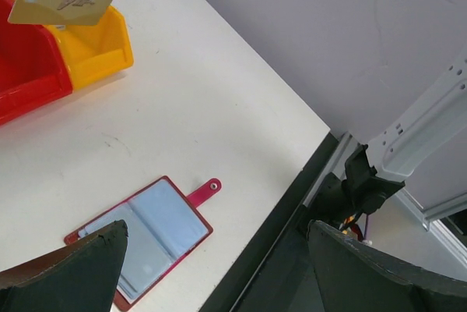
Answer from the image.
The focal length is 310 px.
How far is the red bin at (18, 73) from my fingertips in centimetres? 38.7
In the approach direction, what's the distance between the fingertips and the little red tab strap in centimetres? 20.3
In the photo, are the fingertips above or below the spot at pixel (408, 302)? above
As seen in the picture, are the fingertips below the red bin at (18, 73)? yes
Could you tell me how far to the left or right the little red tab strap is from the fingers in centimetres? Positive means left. 0.9
